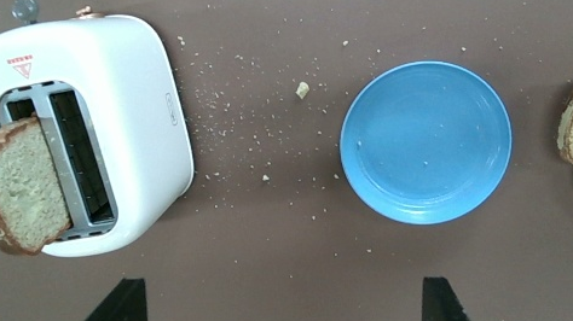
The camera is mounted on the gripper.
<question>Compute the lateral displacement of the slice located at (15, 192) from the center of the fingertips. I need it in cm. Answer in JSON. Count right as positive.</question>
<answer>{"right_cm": -23.7}</answer>
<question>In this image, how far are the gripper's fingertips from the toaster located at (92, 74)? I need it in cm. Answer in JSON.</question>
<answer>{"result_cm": 31.9}</answer>
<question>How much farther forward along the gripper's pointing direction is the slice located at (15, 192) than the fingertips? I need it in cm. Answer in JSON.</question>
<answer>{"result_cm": 21.5}</answer>
